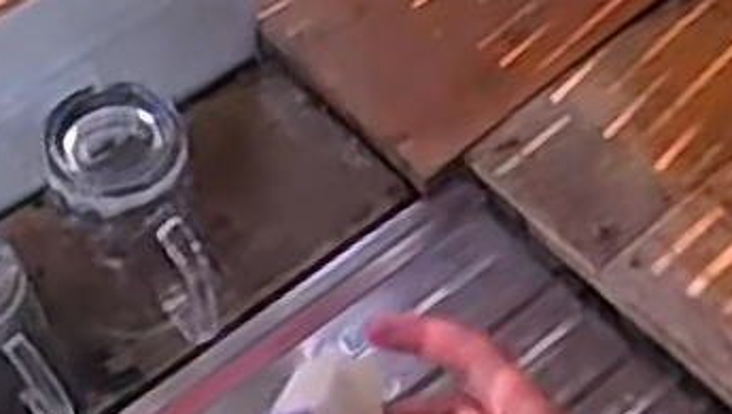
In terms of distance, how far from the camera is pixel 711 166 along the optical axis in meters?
0.799

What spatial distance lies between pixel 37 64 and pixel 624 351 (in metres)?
0.337

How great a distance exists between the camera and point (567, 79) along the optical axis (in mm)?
837

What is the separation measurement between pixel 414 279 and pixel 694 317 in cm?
15.5

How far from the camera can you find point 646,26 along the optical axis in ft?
2.817

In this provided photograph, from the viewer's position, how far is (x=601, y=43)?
2.786ft

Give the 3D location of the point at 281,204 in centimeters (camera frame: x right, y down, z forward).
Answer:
(-4.7, -0.1, 81.8)

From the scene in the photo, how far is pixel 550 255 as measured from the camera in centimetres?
80.3

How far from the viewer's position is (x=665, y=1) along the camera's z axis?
870 mm

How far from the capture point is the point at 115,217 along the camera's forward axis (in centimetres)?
67.0

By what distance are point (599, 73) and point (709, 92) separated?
63 millimetres

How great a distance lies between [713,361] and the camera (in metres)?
0.736

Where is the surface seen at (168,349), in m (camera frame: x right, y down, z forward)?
(-0.100, 0.072, 0.751)

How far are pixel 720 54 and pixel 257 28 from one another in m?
0.270

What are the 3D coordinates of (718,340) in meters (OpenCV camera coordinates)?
(0.179, 0.068, 0.739)

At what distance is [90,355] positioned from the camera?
2.496ft

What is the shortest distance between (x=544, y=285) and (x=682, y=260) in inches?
3.01
